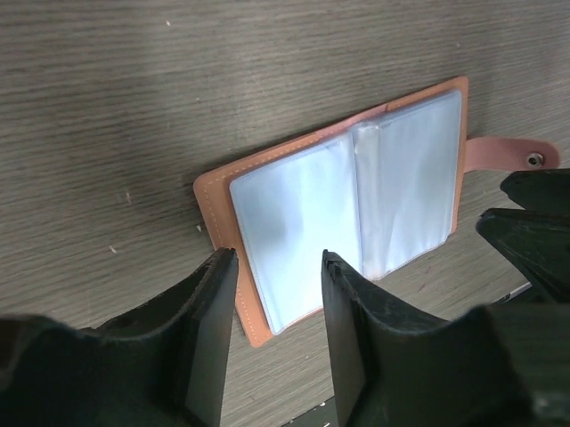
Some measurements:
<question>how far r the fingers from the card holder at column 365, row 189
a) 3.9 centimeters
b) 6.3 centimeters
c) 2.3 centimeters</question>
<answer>b)</answer>
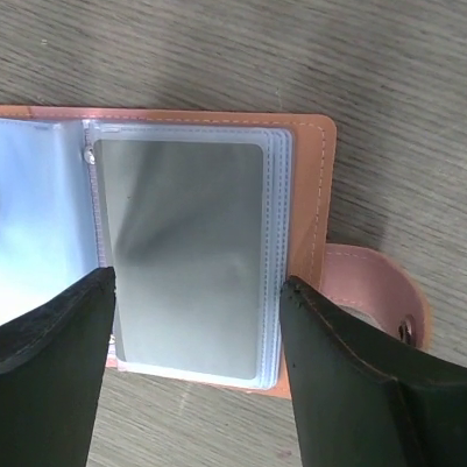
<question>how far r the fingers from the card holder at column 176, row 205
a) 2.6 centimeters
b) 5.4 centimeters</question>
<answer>a)</answer>
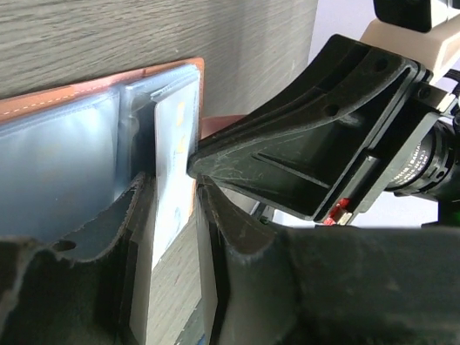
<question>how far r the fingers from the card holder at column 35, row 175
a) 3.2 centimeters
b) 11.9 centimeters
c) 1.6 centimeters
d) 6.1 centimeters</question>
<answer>d)</answer>
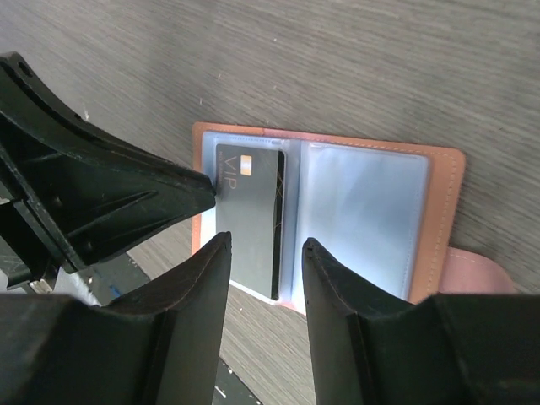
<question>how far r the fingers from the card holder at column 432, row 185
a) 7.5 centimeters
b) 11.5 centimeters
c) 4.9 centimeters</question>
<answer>a)</answer>
